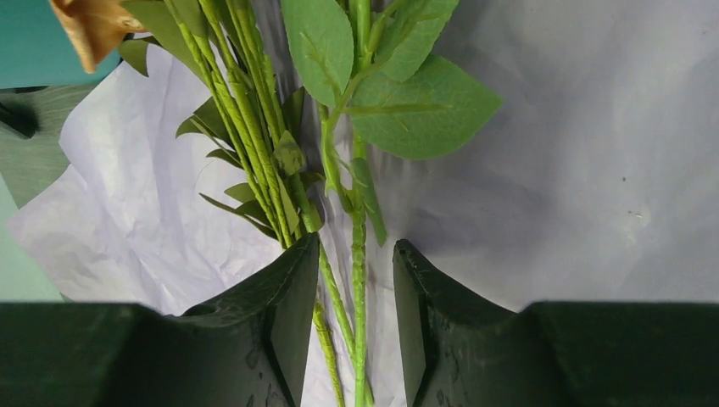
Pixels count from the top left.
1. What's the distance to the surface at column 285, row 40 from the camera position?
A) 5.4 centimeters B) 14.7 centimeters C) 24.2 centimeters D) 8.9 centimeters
B
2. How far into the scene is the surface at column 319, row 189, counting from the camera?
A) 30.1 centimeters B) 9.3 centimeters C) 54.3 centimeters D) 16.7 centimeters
D
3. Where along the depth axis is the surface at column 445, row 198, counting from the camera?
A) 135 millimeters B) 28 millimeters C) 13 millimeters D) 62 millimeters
A
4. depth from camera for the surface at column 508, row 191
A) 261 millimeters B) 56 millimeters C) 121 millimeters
C
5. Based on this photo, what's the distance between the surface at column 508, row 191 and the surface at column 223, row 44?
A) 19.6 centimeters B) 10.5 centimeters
B
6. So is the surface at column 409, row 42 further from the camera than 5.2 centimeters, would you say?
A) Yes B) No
A
